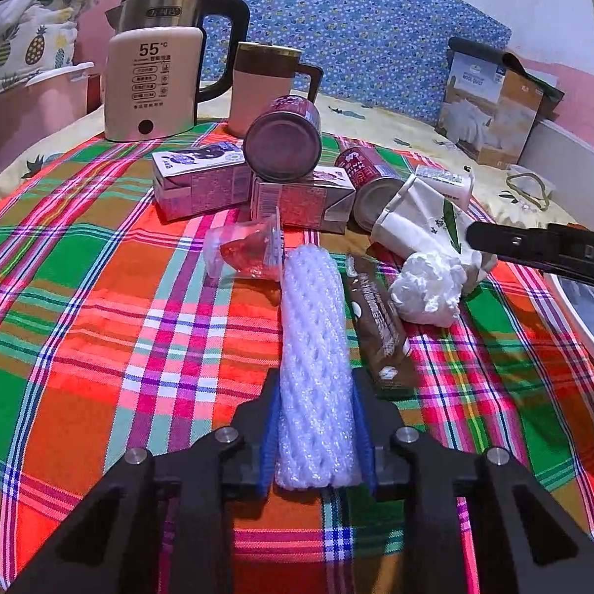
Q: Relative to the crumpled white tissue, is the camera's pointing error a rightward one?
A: no
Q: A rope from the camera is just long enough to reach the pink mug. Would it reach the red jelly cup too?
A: yes
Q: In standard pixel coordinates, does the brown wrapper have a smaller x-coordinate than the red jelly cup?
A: no
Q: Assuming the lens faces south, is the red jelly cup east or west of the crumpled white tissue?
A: east
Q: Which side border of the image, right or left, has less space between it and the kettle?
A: left
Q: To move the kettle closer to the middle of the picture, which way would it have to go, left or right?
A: right
